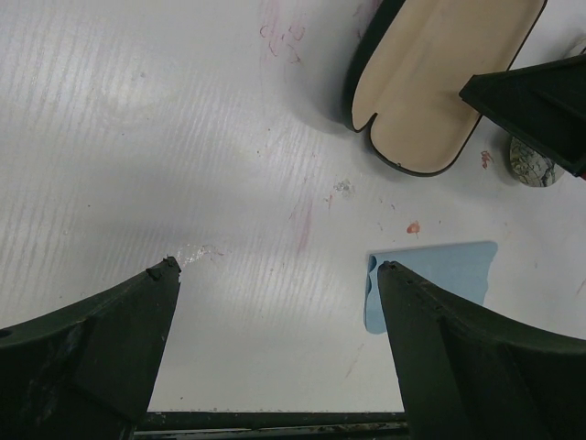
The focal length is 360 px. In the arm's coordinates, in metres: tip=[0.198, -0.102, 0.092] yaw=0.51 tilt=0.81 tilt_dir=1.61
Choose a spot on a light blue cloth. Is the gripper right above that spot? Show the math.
Light blue cloth: at (459, 268)
Where the gripper would land: (229, 235)
Offset right in the picture ~ 0.202 m
Offset up in the picture ~ -0.048 m
Picture right, in the arm's axes = (cos(yaw), sin(yaw)) = (cos(0.51), sin(0.51)) = (0.873, 0.488)
Picture up, in the arm's axes = (-sin(yaw), cos(yaw)) = (-0.488, 0.873)
Move = offset right * picture right + offset up * picture up = 0.202 * (0.873, 0.488) + (-0.048) * (-0.488, 0.873) = (0.200, 0.057) m
Target = tip + move = (0.198, -0.102) + (0.200, 0.057) = (0.398, -0.045) m
Length of the move = sqrt(0.200**2 + 0.057**2) = 0.208 m
Lined up (within 0.02 m)? 0.208 >= 0.02, so no
